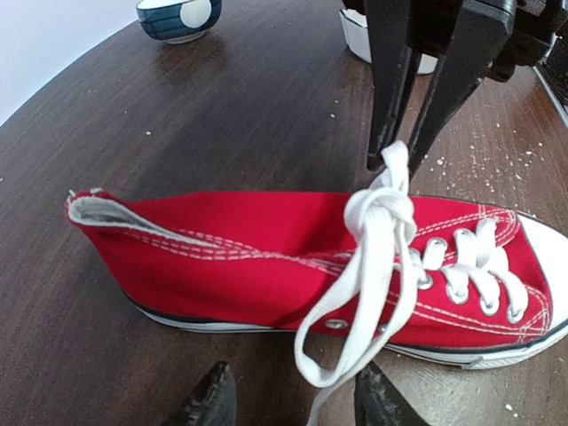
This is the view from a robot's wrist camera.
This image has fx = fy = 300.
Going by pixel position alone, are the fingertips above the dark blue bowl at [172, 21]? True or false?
False.
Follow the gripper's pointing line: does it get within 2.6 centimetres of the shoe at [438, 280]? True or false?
False.
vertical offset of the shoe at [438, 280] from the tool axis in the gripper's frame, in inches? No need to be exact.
It's 1 inch up in the gripper's frame.
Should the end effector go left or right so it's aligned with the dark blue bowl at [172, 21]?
I'm going with left.
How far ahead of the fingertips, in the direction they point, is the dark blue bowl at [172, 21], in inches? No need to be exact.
11 inches ahead.
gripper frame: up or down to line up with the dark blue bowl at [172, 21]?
Go up.
